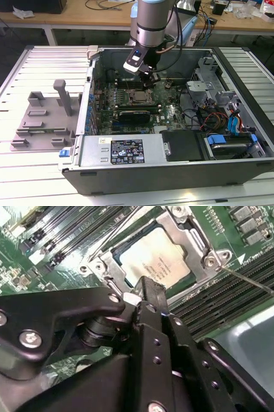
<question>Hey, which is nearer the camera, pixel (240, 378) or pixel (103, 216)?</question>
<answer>Pixel (240, 378).</answer>
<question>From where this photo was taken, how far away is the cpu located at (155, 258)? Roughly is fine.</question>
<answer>18 cm.</answer>
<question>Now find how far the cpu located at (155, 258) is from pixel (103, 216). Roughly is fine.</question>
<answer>5 cm.</answer>
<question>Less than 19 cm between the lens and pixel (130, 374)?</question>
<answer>Yes.</answer>
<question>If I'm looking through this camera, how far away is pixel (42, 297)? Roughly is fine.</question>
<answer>9 cm.</answer>
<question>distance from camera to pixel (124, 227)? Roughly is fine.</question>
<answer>18 cm.</answer>
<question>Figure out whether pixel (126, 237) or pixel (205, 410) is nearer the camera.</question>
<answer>Pixel (205, 410).</answer>
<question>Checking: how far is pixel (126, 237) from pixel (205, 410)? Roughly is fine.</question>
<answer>14 cm.</answer>
